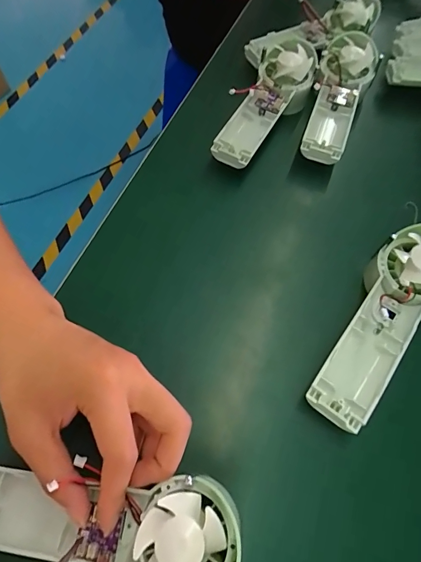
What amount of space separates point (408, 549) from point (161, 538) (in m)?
0.175

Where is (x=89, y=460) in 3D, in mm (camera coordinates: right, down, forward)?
(-74, 109, 218)

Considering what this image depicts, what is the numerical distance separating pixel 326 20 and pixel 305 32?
2.64 inches

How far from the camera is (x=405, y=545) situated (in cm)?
24.7

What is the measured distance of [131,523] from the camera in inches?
8.69

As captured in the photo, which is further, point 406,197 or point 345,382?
point 406,197

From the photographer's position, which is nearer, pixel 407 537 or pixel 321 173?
pixel 407 537

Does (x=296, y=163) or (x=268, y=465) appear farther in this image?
(x=296, y=163)

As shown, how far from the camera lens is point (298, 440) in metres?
0.279

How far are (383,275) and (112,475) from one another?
0.805 ft

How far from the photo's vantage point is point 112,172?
1.391m

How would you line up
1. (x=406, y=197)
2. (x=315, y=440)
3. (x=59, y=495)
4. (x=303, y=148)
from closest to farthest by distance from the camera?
(x=59, y=495) → (x=315, y=440) → (x=303, y=148) → (x=406, y=197)

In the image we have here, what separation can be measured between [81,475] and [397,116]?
515 mm

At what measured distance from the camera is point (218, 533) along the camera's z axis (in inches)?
7.72

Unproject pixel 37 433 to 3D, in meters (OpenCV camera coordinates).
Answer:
(-0.100, 0.088, 0.208)

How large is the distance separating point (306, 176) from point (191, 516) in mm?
321

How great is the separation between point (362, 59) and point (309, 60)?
0.197ft

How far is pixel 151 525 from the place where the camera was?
0.660ft

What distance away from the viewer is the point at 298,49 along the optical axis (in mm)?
391

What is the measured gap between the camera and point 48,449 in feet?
0.683

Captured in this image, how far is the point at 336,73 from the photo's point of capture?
1.330ft

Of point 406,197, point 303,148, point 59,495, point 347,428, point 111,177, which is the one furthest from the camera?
point 111,177

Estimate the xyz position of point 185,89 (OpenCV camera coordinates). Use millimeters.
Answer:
(-73, -555, 1043)
